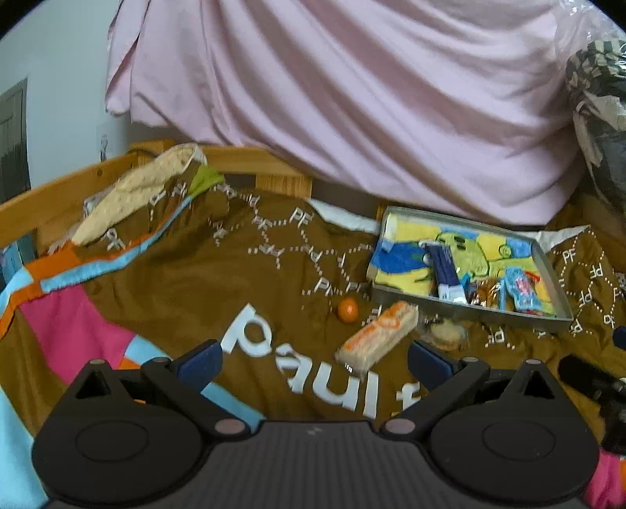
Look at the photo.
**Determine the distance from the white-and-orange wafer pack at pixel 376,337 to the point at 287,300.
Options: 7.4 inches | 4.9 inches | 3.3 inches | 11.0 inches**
4.9 inches

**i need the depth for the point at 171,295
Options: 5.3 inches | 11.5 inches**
11.5 inches

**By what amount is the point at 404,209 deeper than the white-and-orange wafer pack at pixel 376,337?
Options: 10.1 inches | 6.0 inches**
10.1 inches

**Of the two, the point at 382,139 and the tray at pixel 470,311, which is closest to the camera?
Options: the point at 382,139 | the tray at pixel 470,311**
the tray at pixel 470,311

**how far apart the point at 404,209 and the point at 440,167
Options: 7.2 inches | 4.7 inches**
4.7 inches

